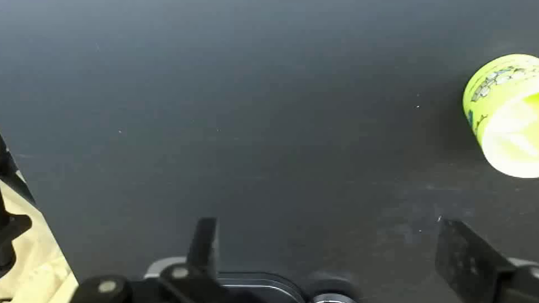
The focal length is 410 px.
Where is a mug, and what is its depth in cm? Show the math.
Position in the image: (528, 118)
Opposite edges: (535, 56), (535, 177)
Span in pixels = 177 - 56 = 121 px
Actual span ≈ 11.5 cm
Depth = focal length * actual span / span in pixels = 410 * 11.5 / 121 = 39.0 cm
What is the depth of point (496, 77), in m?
0.372
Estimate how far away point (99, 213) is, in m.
0.646
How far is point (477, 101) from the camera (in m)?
0.379
